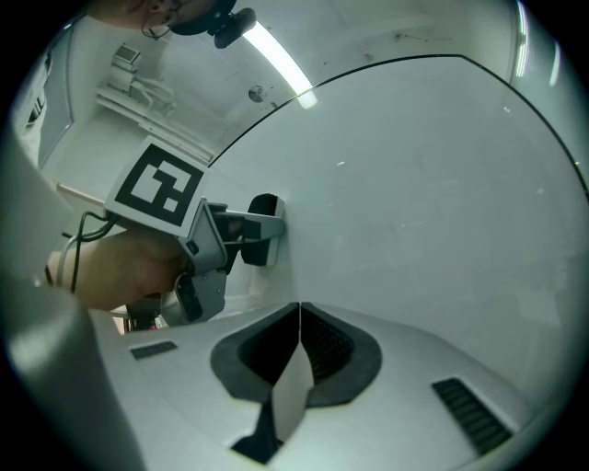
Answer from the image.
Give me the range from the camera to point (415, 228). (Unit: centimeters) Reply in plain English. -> From where the picture was taken, point (415, 228) is about 12cm away.
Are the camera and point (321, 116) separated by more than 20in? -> No
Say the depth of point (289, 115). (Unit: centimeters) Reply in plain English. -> Point (289, 115) has a depth from the camera of 31cm.
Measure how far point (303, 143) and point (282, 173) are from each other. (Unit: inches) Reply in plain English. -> Point (303, 143) and point (282, 173) sit about 3in from each other.
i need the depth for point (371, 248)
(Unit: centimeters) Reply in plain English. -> The distance between the lens and point (371, 248) is 14cm.
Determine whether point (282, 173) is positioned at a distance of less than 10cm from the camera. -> No
